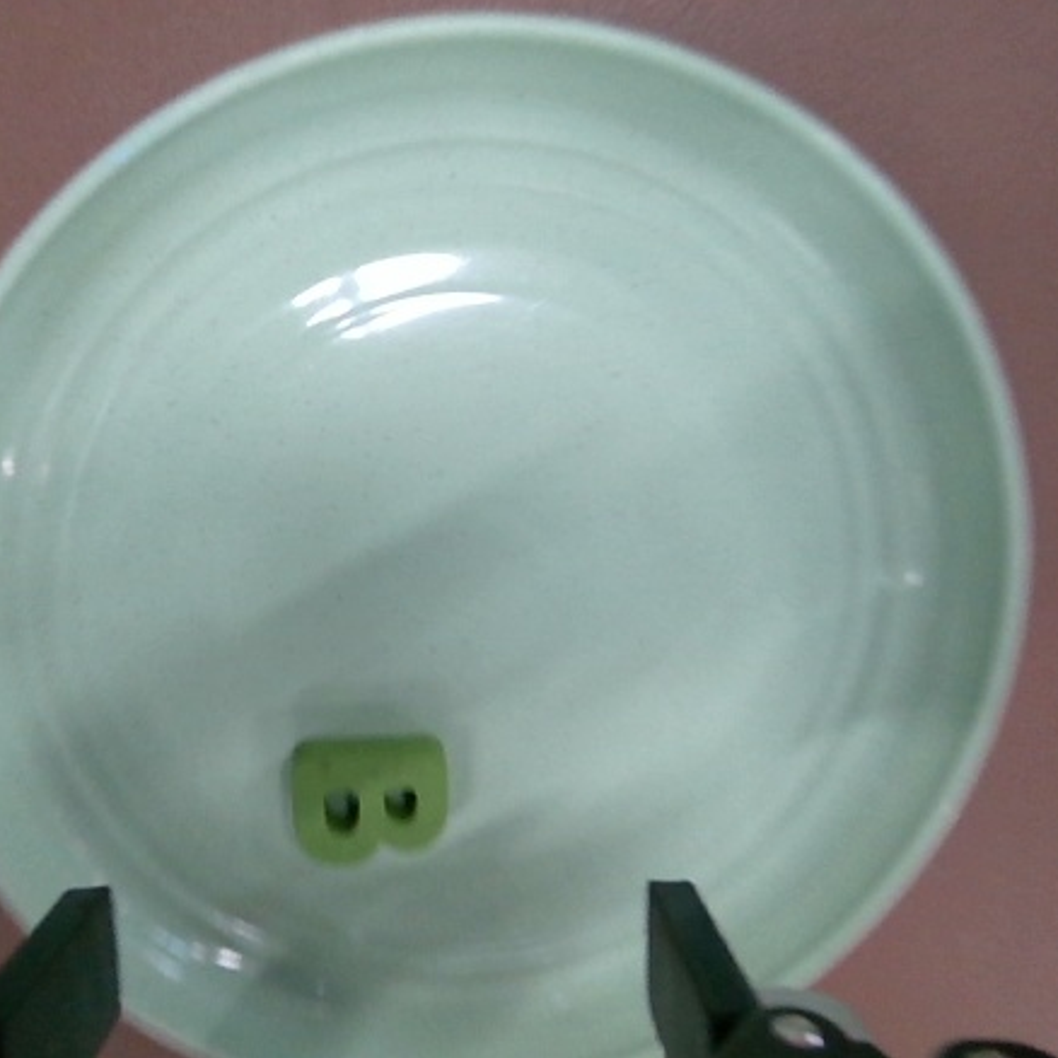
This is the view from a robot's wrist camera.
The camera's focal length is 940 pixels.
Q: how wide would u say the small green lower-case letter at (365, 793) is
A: 0.030 m.
